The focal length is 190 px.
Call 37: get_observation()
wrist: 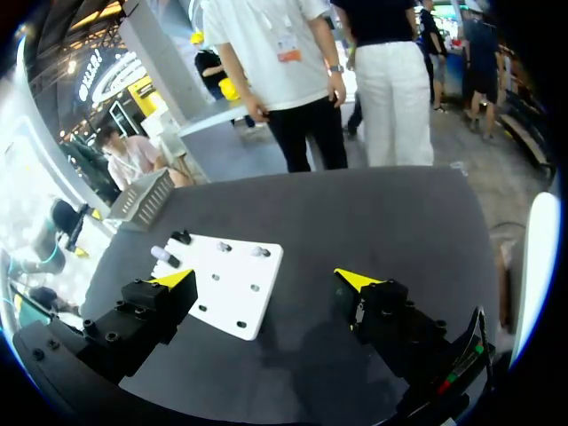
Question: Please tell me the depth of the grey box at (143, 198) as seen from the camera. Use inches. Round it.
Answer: 19 inches

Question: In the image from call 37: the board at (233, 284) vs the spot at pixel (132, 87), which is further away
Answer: the spot at pixel (132, 87)

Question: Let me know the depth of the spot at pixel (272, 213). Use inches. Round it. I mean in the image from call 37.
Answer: 14 inches

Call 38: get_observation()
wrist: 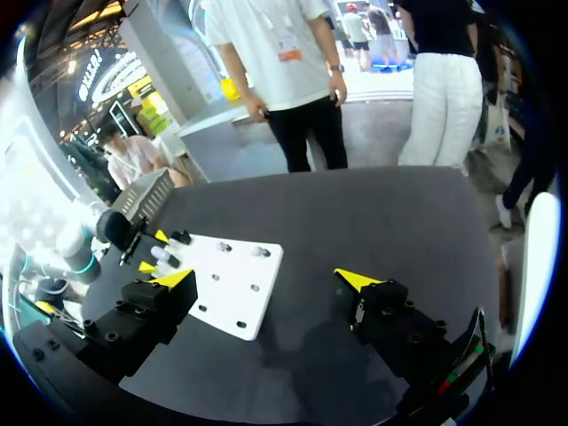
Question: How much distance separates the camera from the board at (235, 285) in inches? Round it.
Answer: 11 inches

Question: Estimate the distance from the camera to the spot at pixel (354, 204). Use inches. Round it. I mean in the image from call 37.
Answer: 12 inches

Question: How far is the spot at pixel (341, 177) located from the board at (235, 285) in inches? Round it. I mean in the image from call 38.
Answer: 11 inches

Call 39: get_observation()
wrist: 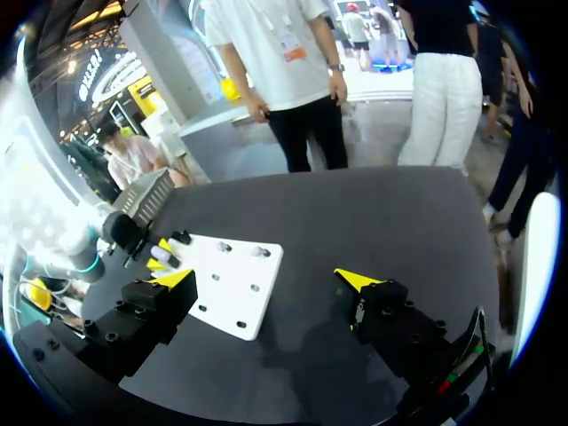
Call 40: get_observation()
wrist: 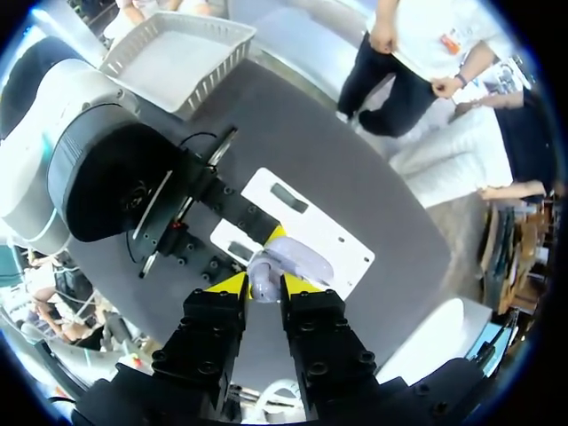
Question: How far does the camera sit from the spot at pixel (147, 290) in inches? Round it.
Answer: 12 inches

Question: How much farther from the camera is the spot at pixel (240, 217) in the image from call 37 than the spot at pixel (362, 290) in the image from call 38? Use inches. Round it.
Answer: 12 inches

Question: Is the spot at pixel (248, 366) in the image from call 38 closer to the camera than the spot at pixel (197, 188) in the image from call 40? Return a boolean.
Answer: false

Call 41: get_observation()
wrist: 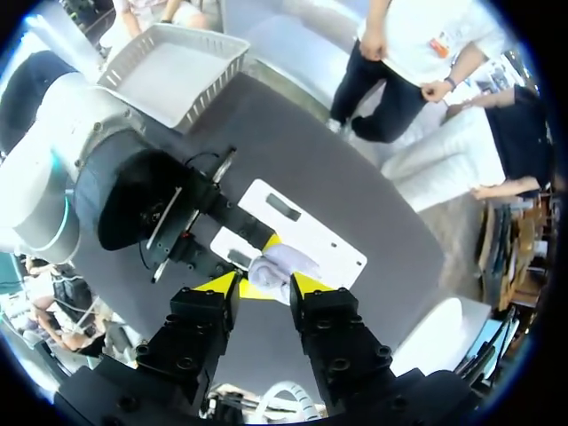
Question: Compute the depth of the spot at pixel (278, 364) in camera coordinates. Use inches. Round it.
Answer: 14 inches

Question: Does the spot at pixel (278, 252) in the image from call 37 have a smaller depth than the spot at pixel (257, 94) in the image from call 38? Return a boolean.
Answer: true

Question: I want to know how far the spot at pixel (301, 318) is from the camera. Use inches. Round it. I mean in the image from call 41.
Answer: 3 inches

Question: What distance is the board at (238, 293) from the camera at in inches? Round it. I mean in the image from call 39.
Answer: 11 inches

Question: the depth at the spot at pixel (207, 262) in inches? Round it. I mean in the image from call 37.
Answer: 13 inches

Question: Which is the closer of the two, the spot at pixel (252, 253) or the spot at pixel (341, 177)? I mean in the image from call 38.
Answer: the spot at pixel (252, 253)

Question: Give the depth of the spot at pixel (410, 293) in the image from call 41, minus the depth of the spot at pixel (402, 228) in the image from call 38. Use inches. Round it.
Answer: 6 inches

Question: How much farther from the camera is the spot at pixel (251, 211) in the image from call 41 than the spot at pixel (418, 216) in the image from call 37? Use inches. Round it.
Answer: 4 inches

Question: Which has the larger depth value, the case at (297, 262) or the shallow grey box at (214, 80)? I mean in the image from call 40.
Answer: the shallow grey box

